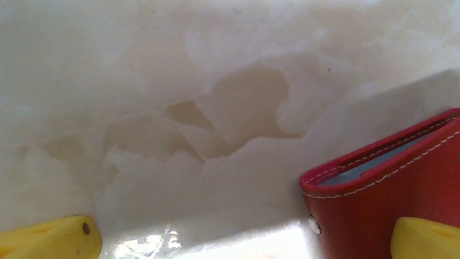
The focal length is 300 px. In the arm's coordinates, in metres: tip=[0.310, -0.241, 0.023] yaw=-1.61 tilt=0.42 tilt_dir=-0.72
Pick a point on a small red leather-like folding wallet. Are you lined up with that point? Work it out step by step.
Small red leather-like folding wallet: pixel (427, 172)
Where the gripper would land: (234, 216)
Offset right in the image ≈ 0.056 m
Offset up in the image ≈ 0.018 m
Image right, in the arm's axes = (cos(yaw), sin(yaw)) = (cos(-1.61), sin(-1.61)) = (-0.039, -0.999)
Image up, in the arm's axes = (-sin(yaw), cos(yaw)) = (0.999, -0.039)
Move = offset right × image right + offset up × image up = 0.056 × (-0.039, -0.999) + 0.018 × (0.999, -0.039) = (0.016, -0.057) m
New position = tip + move = (0.310, -0.241) + (0.016, -0.057) = (0.326, -0.298) m
Length of the move = √(0.016² + (-0.057)²) = 0.059 m
Lined up (within 0.02 m)? 0.059 ≥ 0.02, so no
